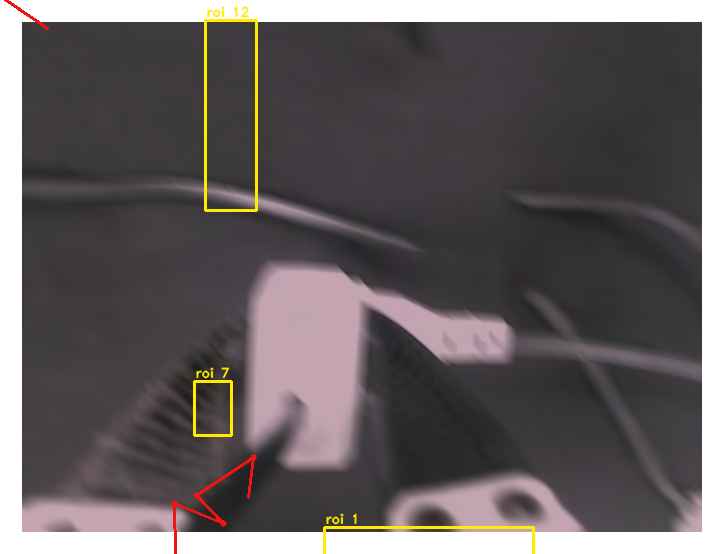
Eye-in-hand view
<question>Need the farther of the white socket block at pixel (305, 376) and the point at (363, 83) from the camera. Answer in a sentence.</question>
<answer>The point at (363, 83) is further away.</answer>
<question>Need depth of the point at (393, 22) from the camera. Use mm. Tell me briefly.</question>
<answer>160 mm or so.</answer>
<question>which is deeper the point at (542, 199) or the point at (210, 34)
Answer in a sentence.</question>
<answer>The more distant is the point at (542, 199).</answer>
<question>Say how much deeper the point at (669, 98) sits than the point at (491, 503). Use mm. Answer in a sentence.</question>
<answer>That's about 109 mm.</answer>
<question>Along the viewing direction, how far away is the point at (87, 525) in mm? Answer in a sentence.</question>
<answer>It's 73 mm away.</answer>
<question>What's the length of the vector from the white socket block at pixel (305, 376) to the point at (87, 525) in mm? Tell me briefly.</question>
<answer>Around 51 mm, point to point.</answer>
